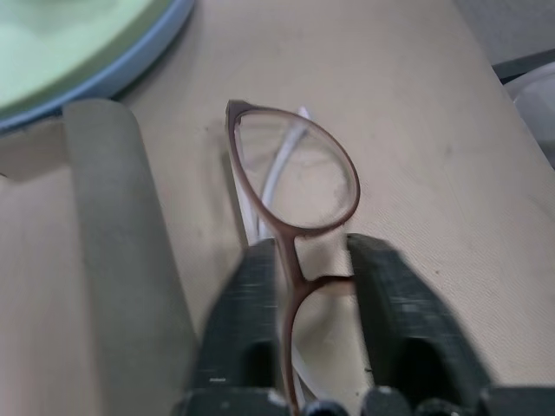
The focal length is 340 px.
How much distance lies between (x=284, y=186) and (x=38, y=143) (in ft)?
0.330

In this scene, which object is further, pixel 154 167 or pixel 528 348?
pixel 154 167

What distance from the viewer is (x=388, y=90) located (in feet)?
0.484

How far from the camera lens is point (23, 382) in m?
0.111

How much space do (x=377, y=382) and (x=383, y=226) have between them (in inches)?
2.63

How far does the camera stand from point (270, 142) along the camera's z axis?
14.2cm

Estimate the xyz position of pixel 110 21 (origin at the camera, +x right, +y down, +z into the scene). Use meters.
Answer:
(-0.072, -0.082, 0.146)

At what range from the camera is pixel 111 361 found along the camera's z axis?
3.92 inches

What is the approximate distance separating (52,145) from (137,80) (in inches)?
1.85

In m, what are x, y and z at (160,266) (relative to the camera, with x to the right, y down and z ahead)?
(-0.038, 0.019, 0.112)

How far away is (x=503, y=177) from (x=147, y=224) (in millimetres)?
133

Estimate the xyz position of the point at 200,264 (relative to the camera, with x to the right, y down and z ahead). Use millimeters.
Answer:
(-29, 21, 127)

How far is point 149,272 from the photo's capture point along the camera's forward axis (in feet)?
0.358

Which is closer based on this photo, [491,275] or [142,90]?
[491,275]

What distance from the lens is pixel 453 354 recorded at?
0.195 ft

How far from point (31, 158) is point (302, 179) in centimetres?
10.9

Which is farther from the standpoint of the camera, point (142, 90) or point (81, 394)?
point (142, 90)

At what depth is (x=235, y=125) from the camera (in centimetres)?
14.0

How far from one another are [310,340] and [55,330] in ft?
0.287

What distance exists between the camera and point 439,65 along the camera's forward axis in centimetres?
15.0

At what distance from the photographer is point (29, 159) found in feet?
0.444
